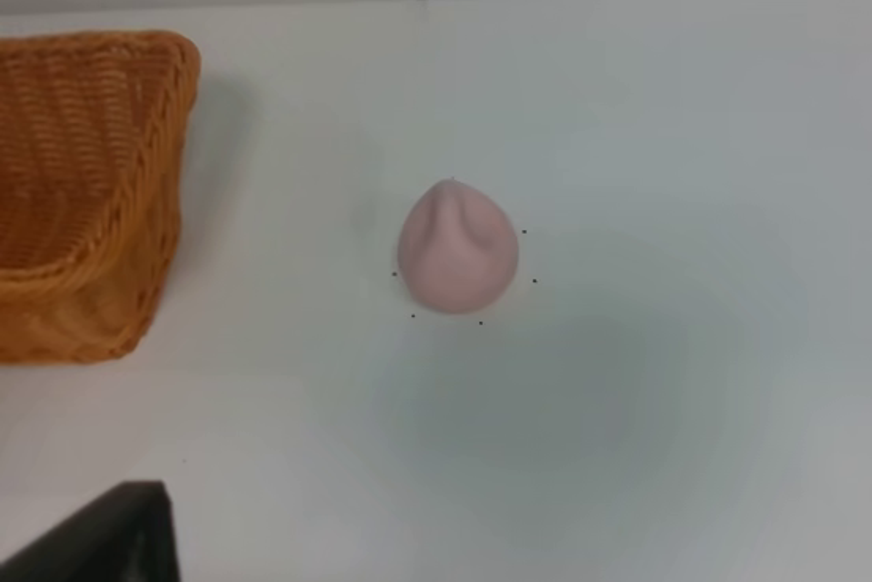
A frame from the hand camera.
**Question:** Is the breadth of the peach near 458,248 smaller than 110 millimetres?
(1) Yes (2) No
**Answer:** 1

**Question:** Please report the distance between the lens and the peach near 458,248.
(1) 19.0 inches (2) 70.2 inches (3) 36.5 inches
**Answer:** 1

